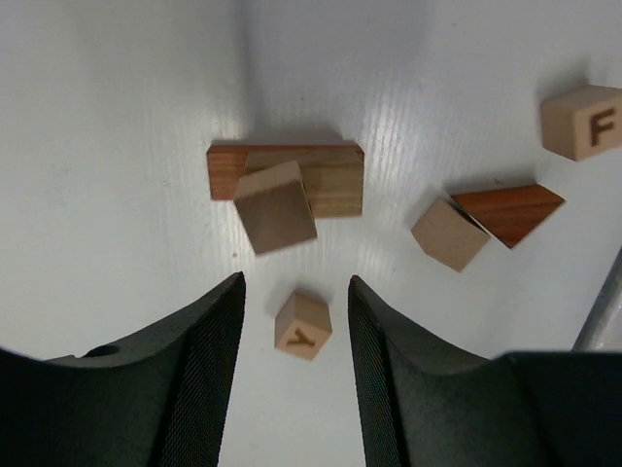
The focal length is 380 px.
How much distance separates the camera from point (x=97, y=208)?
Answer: 23.6 cm
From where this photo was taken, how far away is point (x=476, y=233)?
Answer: 22.8 cm
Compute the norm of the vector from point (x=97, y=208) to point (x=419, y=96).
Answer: 20.6 cm
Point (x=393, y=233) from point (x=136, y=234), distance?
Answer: 16.9 cm
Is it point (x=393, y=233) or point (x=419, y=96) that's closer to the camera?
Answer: point (x=419, y=96)
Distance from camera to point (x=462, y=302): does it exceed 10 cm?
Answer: yes
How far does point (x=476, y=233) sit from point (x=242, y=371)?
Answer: 20.8 cm
